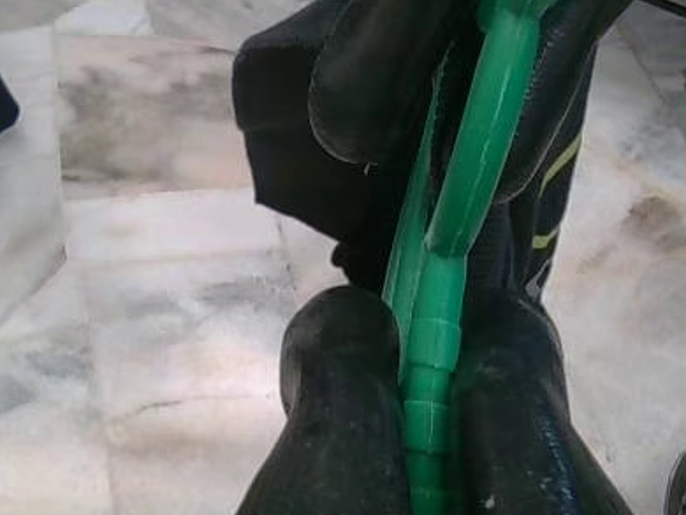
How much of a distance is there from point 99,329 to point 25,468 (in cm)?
19.6

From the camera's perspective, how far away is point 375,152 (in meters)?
0.10

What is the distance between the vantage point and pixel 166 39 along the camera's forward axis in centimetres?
120.1

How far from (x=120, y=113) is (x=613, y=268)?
30.27 inches

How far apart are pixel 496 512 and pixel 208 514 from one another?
0.81 meters

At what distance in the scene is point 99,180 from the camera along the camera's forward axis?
1056mm

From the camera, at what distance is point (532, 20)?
73 mm

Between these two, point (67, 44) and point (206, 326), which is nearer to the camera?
point (206, 326)

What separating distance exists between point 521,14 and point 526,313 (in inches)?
1.41

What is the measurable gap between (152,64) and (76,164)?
0.22 metres

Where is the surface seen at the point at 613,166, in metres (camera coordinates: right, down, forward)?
(0.395, -0.132, 1.039)

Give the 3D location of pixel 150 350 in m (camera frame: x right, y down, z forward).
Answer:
(-0.251, 0.123, 0.915)

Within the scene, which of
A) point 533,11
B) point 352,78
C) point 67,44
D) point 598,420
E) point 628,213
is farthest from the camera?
point 67,44

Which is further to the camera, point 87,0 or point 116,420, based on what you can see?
point 87,0

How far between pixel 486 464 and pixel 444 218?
0.095 ft

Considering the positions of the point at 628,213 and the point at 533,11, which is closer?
the point at 533,11

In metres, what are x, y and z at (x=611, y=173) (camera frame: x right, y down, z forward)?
(0.390, -0.121, 1.032)

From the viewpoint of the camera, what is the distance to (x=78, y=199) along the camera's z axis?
103.9cm

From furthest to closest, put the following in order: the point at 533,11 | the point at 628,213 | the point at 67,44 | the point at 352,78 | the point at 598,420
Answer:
1. the point at 67,44
2. the point at 628,213
3. the point at 598,420
4. the point at 352,78
5. the point at 533,11

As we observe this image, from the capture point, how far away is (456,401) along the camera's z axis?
7.3cm

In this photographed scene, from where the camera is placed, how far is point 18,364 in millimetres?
911

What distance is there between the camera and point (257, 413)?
863 mm

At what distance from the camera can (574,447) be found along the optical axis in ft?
0.21
